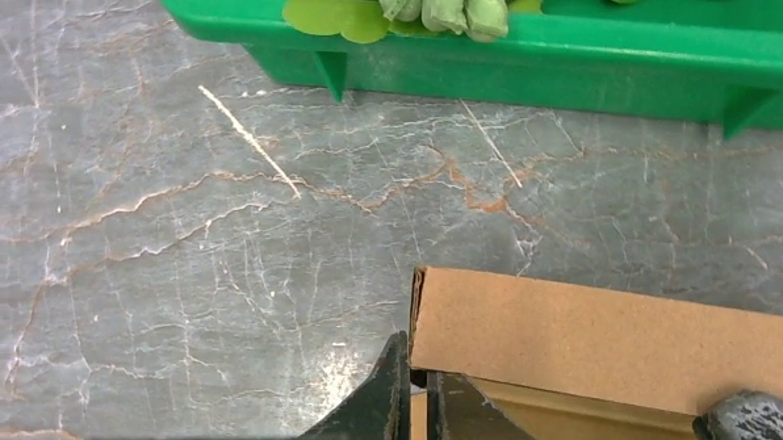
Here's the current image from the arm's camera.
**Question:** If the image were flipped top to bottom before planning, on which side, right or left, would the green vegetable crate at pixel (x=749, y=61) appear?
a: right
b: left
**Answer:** a: right

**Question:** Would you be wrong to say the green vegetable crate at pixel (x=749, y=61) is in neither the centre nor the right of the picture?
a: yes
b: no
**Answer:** a: yes

